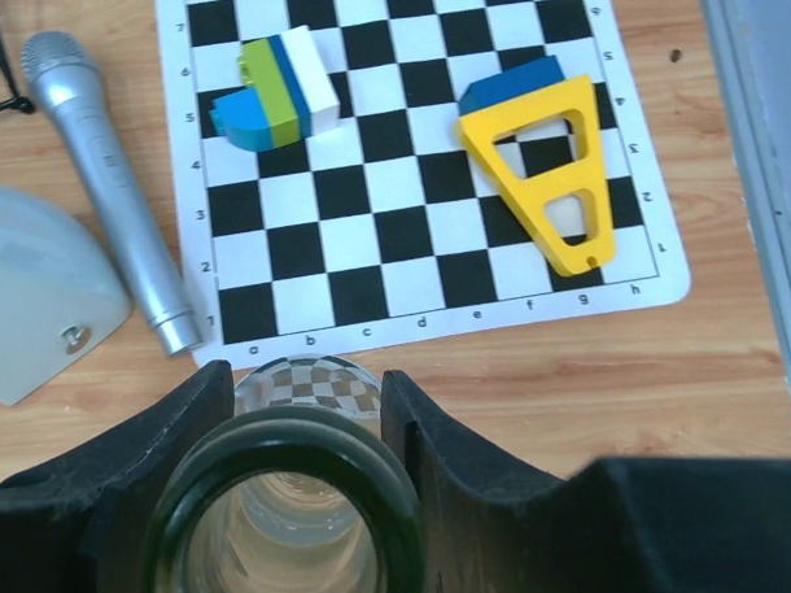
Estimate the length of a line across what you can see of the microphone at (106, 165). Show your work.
Actual size ≈ 23.0 cm
Edge pixels: (41, 33), (196, 345)
Size in pixels = √((196 - 41)² + (345 - 33)²) = 348 px
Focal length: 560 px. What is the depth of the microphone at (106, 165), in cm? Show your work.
Distance = focal length × actual size / size in pixels = 560 × 23.0 / 348 = 37.0 cm
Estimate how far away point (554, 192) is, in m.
0.364
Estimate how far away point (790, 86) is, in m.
0.427
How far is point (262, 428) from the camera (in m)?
0.096
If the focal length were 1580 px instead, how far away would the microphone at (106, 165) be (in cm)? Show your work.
Distance = focal length × actual size / size in pixels = 1580 × 23.0 / 348 = 104.4 cm
